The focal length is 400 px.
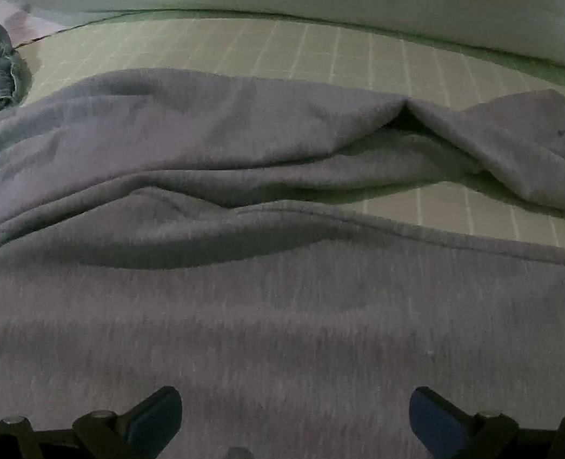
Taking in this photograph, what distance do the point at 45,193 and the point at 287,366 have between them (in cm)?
20.9

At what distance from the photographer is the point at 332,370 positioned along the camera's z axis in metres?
0.20

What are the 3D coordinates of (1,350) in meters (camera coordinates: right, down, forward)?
(-0.181, 0.068, 0.207)

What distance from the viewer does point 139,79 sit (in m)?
0.35

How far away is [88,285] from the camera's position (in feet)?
0.77

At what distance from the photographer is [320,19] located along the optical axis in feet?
1.50

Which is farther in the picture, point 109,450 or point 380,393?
point 380,393

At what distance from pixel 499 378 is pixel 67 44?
63.0cm

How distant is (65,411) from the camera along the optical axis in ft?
0.61

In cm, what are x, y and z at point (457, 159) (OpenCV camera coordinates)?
(12.7, -5.6, 27.8)

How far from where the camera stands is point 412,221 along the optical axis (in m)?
0.27

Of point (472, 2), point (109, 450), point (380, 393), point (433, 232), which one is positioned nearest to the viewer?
point (109, 450)

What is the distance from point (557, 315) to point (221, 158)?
0.24 m

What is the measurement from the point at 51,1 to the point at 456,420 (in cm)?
69.9

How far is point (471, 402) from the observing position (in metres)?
0.18

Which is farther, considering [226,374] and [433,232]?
[433,232]

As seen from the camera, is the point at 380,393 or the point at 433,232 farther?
the point at 433,232

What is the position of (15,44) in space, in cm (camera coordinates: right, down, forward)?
(-43.9, -33.1, 52.1)

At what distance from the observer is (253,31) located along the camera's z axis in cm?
45.0

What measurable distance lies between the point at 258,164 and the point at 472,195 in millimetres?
157

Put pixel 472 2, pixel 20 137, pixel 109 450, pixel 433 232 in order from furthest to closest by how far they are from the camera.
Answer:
1. pixel 472 2
2. pixel 20 137
3. pixel 433 232
4. pixel 109 450

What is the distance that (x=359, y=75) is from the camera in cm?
38.2

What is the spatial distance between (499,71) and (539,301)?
0.32 meters
